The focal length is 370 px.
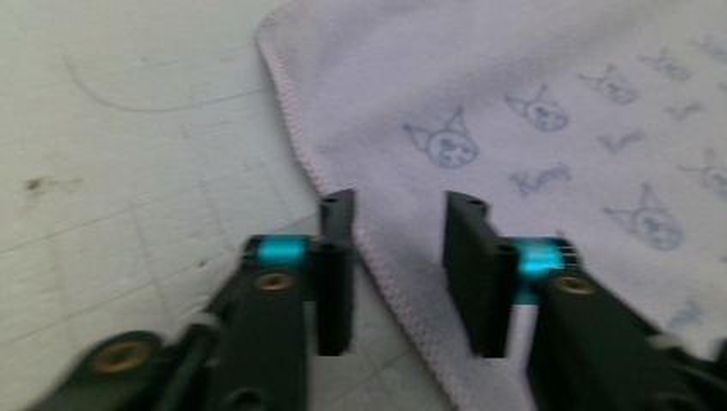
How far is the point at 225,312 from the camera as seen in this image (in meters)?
0.065

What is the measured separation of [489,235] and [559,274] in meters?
0.015

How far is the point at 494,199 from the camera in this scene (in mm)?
134

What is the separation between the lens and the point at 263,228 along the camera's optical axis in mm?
111

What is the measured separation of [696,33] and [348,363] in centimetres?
30.6

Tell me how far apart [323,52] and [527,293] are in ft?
0.421

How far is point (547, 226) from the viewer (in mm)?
132

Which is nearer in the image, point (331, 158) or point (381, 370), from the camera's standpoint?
point (381, 370)

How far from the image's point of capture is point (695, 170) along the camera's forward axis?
0.167 meters

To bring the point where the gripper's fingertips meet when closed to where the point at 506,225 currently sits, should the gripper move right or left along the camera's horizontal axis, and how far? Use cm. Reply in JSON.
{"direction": "right", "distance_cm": 3.6}

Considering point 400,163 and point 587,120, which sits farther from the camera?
point 587,120

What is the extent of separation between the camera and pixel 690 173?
0.540 feet

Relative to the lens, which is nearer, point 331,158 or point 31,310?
point 31,310

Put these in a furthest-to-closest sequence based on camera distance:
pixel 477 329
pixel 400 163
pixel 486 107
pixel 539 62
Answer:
1. pixel 539 62
2. pixel 486 107
3. pixel 400 163
4. pixel 477 329

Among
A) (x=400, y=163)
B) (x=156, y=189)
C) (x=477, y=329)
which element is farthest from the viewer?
(x=400, y=163)

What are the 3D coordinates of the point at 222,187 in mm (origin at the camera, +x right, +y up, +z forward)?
(-44, 6, 116)

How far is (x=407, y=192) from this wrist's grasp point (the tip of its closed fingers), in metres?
0.016

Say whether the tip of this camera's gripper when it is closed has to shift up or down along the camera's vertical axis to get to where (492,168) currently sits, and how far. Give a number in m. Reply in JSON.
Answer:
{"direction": "up", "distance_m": 0.022}

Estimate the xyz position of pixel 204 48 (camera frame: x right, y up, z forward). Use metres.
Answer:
(-0.063, 0.062, 0.147)

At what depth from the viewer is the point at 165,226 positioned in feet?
0.346

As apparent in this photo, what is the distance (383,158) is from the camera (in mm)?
135

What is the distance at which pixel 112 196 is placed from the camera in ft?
0.352

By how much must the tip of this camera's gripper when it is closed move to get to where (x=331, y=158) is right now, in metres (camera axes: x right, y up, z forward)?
(-0.021, 0.024, 0.016)

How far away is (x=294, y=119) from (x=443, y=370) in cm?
9.6

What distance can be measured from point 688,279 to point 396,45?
0.148 meters

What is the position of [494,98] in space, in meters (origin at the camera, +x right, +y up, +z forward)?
(0.058, 0.048, 0.165)

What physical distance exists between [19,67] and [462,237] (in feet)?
0.504
